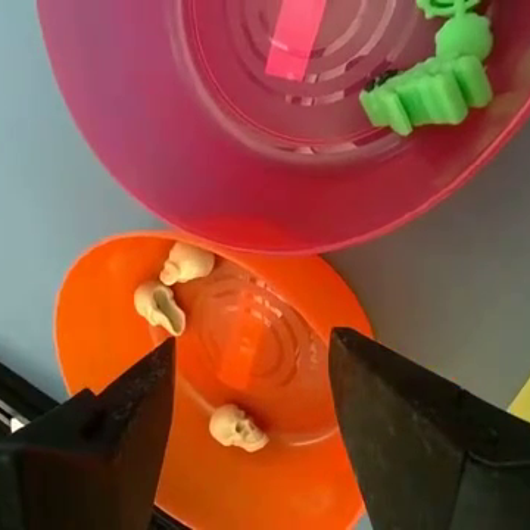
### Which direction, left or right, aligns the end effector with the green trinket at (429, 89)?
right

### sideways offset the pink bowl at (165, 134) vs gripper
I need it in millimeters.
left: 20

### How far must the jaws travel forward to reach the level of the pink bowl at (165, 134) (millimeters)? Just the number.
55

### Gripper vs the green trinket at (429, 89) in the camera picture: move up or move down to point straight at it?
up

